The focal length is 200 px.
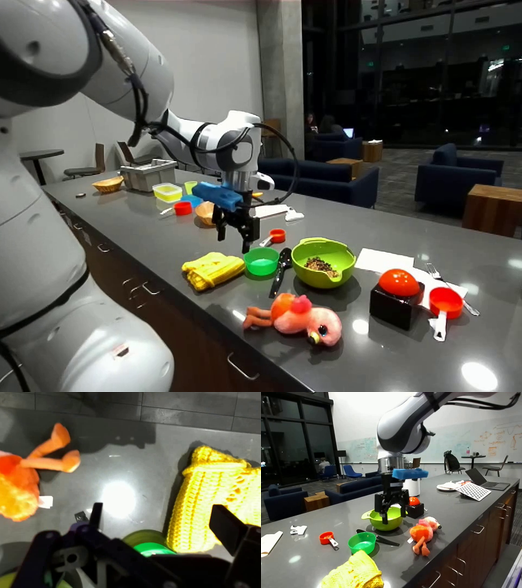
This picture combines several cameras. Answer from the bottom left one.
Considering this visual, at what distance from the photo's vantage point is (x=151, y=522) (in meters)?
0.350

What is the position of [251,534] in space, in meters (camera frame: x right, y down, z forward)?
(0.067, 0.025, 0.114)

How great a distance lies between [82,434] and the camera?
299 mm

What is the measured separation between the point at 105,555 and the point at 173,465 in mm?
269

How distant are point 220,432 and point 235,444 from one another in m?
0.035

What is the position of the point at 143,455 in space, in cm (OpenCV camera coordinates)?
(2.0, -5.5, 32.2)

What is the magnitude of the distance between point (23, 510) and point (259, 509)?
0.371 metres

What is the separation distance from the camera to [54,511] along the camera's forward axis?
0.315 m

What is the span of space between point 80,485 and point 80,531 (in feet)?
0.697

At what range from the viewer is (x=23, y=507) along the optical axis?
24.6cm

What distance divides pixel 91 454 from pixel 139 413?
38.82 inches

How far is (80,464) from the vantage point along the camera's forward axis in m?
0.307

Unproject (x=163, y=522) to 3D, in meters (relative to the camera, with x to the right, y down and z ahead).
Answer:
(0.058, 0.056, 0.354)

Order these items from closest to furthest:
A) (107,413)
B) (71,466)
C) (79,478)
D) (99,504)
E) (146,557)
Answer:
(146,557), (99,504), (71,466), (79,478), (107,413)

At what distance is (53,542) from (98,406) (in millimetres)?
1171

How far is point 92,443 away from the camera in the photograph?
30.4cm

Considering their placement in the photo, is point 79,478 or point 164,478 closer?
point 79,478

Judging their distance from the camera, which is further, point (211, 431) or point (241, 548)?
point (211, 431)

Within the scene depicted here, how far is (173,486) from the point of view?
343mm

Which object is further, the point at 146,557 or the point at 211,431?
the point at 211,431

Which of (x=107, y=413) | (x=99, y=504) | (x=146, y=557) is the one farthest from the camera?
(x=107, y=413)

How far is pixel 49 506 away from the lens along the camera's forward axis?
12.24 inches

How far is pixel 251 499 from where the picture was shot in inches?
12.98
